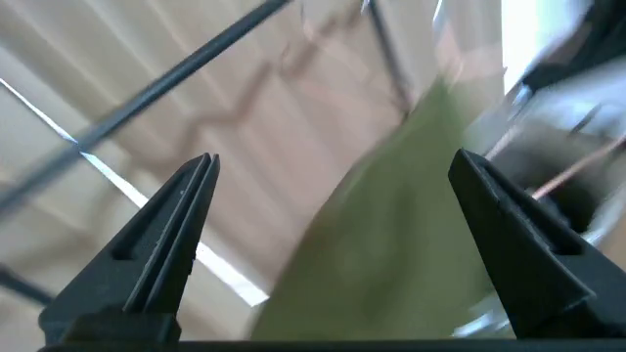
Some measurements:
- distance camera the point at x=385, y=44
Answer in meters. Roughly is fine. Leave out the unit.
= 0.90
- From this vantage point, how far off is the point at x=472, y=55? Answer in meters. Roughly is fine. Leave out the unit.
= 1.14
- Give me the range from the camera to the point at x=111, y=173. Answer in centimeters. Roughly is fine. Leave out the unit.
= 58
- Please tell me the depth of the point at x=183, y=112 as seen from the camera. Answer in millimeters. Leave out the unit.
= 632
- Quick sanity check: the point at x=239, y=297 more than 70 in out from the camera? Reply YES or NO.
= NO.
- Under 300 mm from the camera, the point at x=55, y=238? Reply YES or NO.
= NO.
